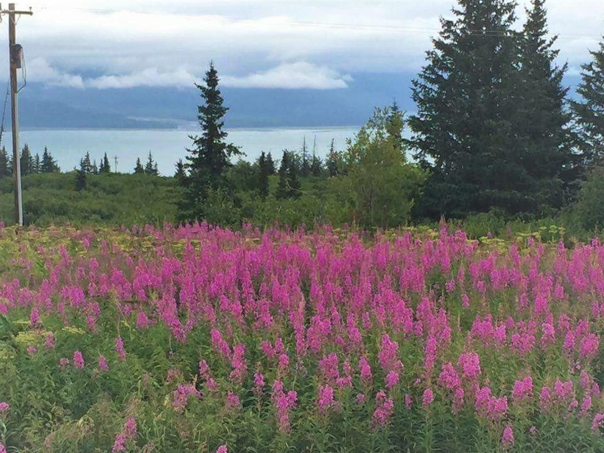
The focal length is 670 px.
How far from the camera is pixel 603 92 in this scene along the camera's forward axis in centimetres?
3429

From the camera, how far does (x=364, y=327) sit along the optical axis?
553 centimetres

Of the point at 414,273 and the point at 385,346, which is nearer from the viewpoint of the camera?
the point at 385,346

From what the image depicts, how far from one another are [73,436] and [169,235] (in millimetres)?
6406

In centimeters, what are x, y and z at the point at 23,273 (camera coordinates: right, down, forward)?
(-322, 55, 775)

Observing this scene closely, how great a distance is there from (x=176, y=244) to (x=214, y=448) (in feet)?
17.6

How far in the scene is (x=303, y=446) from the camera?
165 inches

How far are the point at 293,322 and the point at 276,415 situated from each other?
123 cm

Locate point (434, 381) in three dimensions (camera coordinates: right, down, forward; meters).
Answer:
(0.93, 1.08, 4.70)

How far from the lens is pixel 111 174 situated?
5403cm

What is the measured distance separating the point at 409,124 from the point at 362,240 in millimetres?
20477

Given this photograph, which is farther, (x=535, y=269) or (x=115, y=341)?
(x=535, y=269)

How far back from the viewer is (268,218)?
16062 mm

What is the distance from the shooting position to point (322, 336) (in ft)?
16.5

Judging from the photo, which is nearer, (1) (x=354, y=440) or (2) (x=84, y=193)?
(1) (x=354, y=440)

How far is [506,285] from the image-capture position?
7090 mm

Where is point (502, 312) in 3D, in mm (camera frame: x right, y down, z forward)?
(1795, 767, 6023)

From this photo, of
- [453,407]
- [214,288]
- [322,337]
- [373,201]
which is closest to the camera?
[453,407]

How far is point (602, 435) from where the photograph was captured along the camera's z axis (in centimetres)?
432

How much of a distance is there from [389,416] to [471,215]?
22.2 m

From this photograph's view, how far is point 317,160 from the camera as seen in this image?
59445 mm

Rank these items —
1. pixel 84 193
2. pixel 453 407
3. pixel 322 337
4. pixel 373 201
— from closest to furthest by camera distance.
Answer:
1. pixel 453 407
2. pixel 322 337
3. pixel 373 201
4. pixel 84 193

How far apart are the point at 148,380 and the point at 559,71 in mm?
33466
